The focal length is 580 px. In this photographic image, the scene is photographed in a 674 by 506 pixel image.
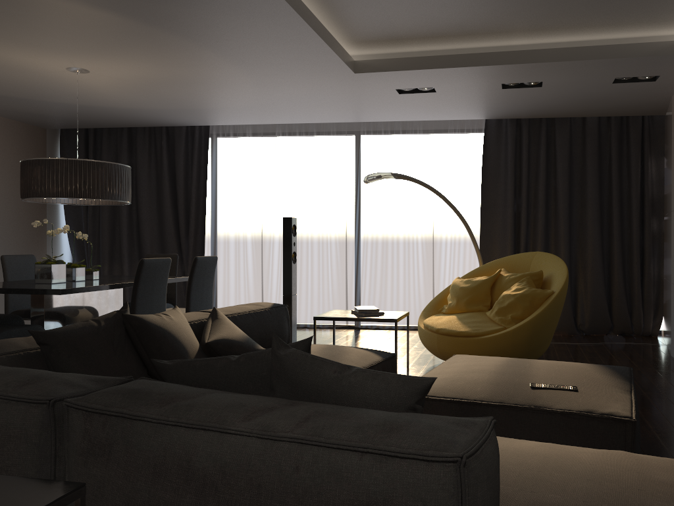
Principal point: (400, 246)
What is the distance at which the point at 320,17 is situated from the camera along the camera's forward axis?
163 inches

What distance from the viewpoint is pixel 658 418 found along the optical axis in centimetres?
357

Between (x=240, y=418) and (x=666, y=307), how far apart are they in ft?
19.2

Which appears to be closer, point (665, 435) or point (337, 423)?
point (337, 423)

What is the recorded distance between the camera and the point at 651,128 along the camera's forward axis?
6.57m

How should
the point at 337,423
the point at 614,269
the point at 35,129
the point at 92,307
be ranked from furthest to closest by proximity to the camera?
the point at 35,129
the point at 614,269
the point at 92,307
the point at 337,423

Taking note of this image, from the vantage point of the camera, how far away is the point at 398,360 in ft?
17.5

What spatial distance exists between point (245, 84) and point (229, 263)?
2.89 metres

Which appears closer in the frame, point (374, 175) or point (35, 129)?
point (374, 175)

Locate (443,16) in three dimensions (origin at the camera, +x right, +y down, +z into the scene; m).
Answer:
(0.31, -1.64, 4.12)

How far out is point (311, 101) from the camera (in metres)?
5.80

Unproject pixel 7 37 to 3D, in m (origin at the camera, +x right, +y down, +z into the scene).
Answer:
(-2.73, -1.46, 4.02)

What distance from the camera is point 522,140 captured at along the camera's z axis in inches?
264

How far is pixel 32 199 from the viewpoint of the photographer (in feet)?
15.3

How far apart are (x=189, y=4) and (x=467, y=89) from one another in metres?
2.67

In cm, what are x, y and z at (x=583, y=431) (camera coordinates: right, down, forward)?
(74, 75, 235)

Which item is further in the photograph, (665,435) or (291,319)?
(291,319)

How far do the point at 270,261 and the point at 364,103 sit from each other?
258 centimetres

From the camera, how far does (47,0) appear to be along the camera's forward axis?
3409mm

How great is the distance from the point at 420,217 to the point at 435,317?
2162 mm

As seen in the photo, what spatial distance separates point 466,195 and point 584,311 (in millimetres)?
1953

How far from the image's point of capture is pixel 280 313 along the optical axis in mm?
3848

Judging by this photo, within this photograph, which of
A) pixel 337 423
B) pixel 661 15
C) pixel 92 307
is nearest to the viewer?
pixel 337 423
